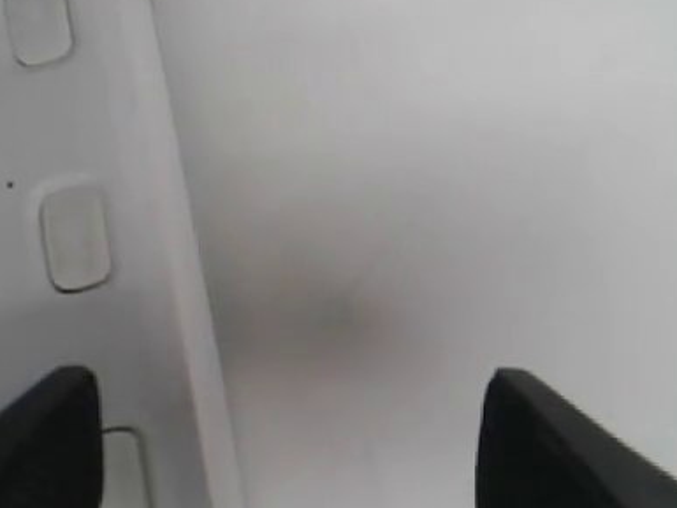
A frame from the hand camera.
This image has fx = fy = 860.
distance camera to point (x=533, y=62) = 17 centimetres
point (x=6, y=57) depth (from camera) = 15 centimetres
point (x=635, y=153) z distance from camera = 17 centimetres
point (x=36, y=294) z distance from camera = 15 centimetres
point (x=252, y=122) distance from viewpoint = 18 centimetres
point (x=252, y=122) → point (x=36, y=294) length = 6 centimetres
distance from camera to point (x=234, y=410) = 17 centimetres
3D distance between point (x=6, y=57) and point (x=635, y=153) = 12 centimetres
